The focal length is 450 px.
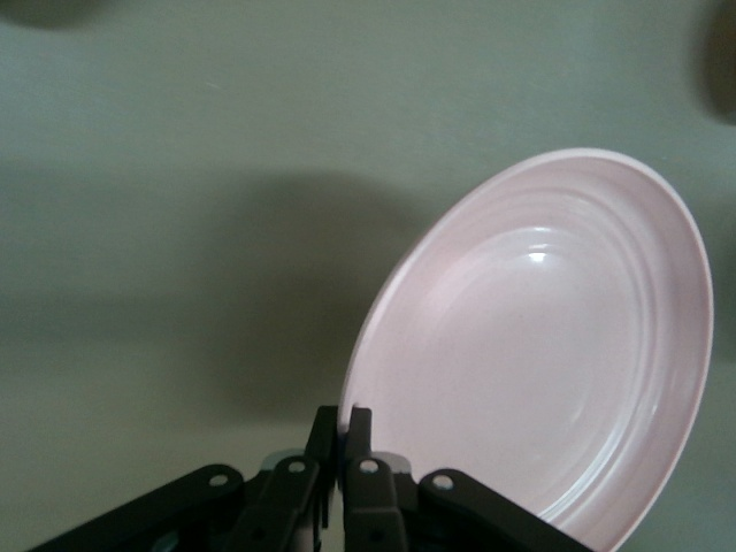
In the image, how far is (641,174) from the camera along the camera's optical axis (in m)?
0.168

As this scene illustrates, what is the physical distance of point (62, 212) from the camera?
0.302m

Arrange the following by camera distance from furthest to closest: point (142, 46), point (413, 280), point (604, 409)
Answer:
point (142, 46)
point (604, 409)
point (413, 280)

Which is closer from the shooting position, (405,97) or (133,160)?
(133,160)

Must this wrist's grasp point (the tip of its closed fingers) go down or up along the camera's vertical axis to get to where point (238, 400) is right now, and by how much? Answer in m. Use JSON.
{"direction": "down", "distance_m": 0.037}

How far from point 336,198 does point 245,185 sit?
6.8 cm

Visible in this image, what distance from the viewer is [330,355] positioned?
37.7 centimetres

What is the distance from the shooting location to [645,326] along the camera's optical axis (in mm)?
213

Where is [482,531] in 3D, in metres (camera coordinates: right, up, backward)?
(0.023, -0.053, -0.094)

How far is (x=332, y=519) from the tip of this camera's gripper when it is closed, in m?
0.105

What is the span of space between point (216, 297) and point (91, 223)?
0.324 feet

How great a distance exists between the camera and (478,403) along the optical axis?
195 millimetres

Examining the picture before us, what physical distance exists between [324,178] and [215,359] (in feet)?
0.548

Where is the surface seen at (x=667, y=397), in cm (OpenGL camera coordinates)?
(14.6, -5.7, -21.8)

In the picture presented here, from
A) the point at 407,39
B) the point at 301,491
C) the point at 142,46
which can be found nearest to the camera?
the point at 301,491

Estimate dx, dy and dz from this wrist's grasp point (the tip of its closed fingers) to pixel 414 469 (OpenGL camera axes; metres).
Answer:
(0.028, -0.016, -0.020)

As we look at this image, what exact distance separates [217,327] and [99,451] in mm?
141

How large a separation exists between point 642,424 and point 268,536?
207 mm

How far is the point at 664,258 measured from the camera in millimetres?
199

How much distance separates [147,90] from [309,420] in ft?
0.929

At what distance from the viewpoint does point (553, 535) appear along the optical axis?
3.59 inches

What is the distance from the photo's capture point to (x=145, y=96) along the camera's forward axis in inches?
11.60

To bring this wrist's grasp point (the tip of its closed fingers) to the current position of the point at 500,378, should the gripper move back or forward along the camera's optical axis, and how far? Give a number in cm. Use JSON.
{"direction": "forward", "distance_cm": 3.2}

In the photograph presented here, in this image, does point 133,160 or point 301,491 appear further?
point 133,160

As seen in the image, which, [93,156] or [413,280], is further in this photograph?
[93,156]

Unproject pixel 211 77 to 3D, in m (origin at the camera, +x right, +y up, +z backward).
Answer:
(-0.109, 0.138, -0.300)

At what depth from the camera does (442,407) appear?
0.615 ft
